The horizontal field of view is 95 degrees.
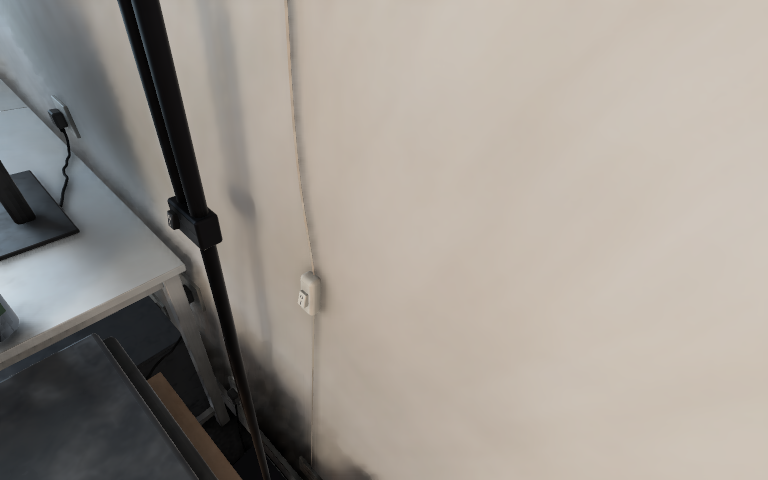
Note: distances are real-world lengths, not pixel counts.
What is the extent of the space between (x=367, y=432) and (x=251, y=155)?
0.44 meters

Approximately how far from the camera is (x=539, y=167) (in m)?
0.20

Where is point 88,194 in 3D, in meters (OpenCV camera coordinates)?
(-0.705, -0.109, 0.845)

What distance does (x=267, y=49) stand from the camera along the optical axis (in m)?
0.30

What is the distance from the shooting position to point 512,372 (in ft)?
0.94

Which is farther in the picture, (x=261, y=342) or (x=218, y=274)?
(x=261, y=342)

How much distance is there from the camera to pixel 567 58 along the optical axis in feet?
0.55

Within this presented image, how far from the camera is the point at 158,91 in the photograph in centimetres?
28.4

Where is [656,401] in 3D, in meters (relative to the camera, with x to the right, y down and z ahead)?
(0.167, 0.099, 0.218)

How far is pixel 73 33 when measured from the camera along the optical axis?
1.973 ft

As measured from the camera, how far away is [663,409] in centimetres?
21.7

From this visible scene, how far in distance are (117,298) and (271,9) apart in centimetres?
61.8

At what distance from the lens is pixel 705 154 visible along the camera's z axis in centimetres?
15.2

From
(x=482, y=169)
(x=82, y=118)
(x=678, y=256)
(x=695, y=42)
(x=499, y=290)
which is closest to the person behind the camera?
(x=695, y=42)

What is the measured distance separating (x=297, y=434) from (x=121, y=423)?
0.42 metres

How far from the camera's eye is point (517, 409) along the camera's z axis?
0.30 metres

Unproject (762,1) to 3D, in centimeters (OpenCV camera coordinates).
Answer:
(13.3, -8.4, 12.5)

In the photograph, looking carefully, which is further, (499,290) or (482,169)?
(499,290)

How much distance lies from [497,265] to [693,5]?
0.529 feet

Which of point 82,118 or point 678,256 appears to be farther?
point 82,118

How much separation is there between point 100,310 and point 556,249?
0.76 m

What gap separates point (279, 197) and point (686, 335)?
365 mm

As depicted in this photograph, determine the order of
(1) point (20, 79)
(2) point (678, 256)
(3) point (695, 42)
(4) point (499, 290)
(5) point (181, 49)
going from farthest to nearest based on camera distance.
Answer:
(1) point (20, 79)
(5) point (181, 49)
(4) point (499, 290)
(2) point (678, 256)
(3) point (695, 42)
